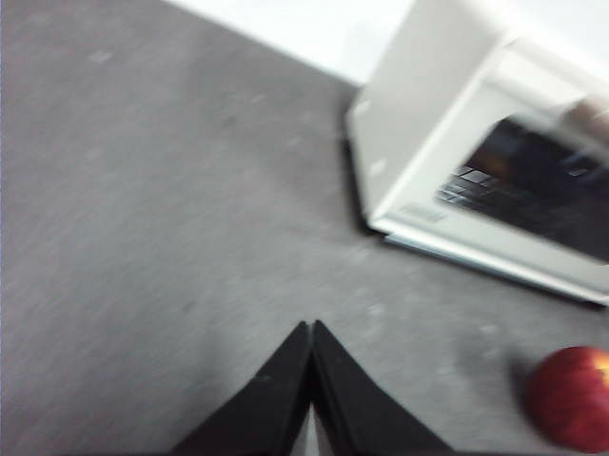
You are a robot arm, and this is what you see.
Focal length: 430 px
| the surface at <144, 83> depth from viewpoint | 0.460 m |
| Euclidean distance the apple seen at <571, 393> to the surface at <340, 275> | 0.191 m |
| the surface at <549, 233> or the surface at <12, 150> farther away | The surface at <549, 233> |
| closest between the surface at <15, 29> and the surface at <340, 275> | The surface at <340, 275> |
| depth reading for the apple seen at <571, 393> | 0.318 m |
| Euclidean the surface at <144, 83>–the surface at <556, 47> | 0.383 m |
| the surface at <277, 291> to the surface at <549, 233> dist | 0.271 m |
